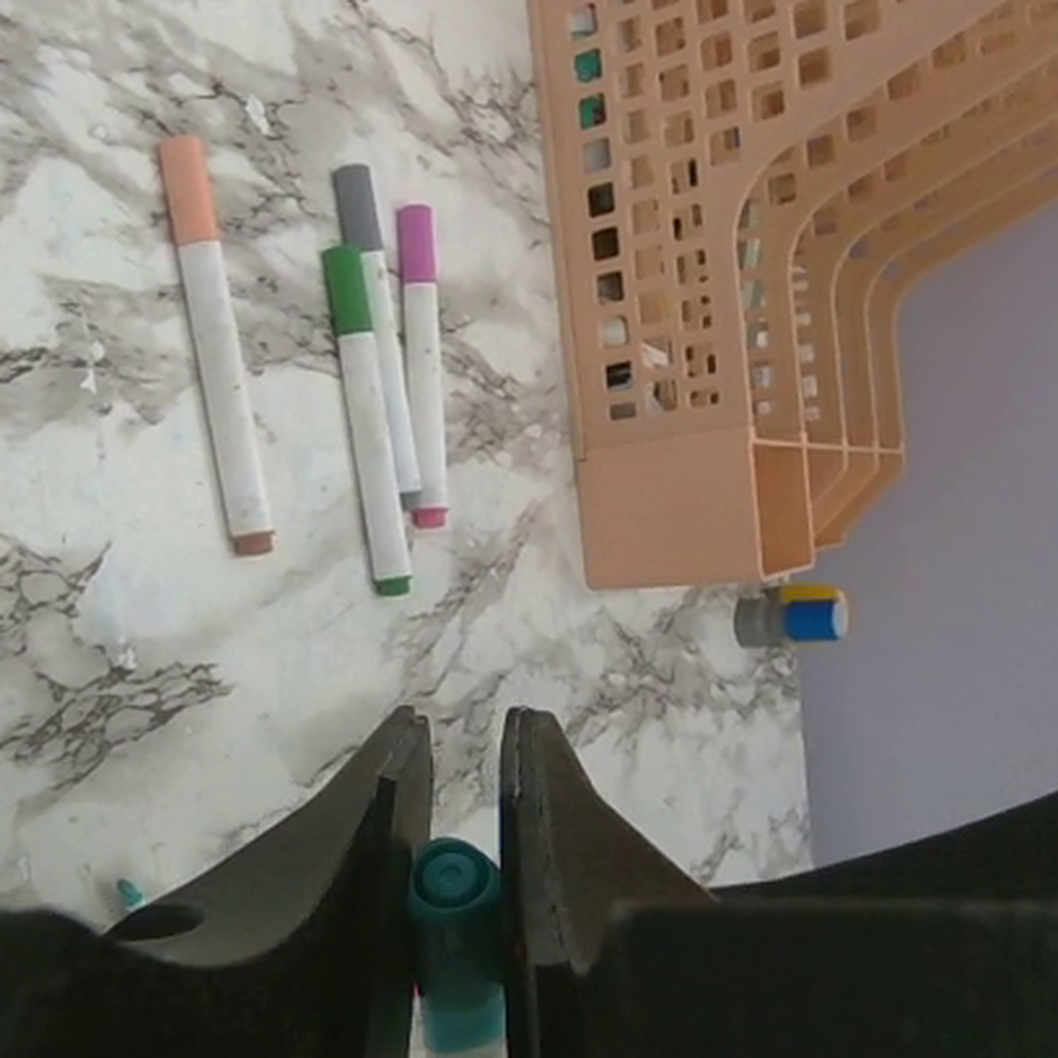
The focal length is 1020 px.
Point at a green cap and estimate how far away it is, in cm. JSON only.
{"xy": [343, 260], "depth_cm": 34.9}
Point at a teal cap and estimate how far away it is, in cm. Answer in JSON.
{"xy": [452, 877], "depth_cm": 12.6}
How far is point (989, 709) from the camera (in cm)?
72.9
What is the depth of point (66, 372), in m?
0.27
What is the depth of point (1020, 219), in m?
0.66
